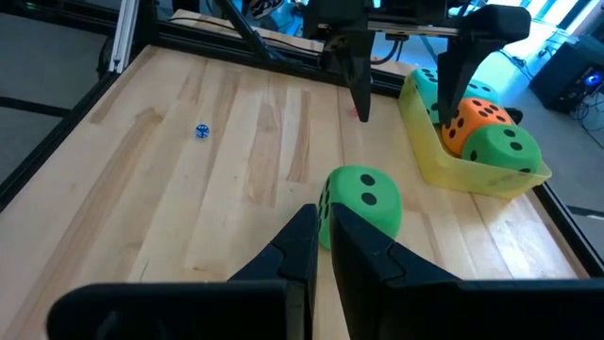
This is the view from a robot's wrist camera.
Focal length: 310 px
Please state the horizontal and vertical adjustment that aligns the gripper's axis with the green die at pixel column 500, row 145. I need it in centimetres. 27.9 to the right, 7.0 down
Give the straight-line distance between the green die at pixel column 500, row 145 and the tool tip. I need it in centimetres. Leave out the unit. 43.8
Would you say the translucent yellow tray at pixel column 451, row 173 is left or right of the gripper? right
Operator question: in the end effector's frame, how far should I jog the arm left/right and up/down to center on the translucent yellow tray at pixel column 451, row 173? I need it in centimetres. 21.4 to the right, 11.3 down
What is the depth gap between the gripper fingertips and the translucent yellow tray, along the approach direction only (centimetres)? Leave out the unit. 33.1
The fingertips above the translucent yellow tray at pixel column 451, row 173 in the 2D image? no
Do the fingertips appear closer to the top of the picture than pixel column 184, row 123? no
